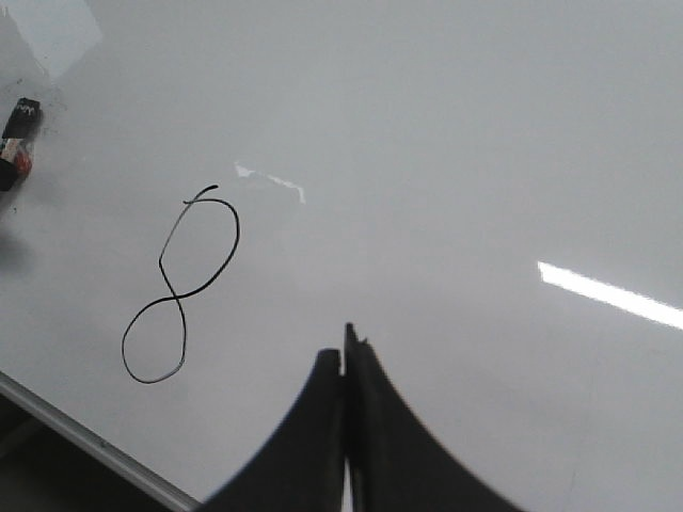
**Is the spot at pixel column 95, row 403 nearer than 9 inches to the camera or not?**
No.

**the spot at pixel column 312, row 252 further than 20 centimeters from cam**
Yes.

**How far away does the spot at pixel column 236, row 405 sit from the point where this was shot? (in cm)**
43.6 centimeters.

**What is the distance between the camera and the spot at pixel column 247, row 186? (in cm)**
45.5 centimeters.

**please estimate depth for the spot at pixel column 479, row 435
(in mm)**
358 millimeters.

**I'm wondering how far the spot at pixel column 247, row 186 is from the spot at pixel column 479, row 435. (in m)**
0.269 meters.

